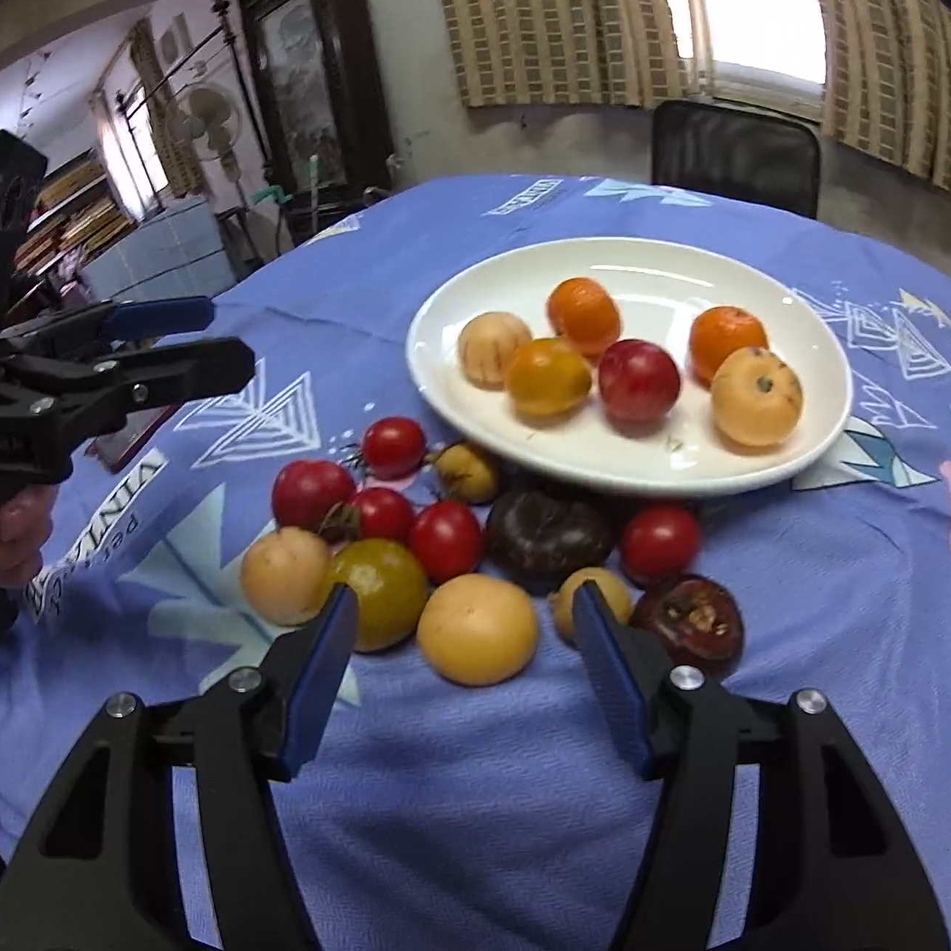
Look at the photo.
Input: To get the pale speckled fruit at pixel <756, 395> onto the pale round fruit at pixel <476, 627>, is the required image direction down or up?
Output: Down.
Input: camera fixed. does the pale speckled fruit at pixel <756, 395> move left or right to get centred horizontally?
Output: Left.
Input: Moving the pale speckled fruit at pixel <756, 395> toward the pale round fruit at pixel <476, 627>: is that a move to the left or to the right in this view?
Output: Left.
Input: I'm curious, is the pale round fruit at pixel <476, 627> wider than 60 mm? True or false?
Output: False.
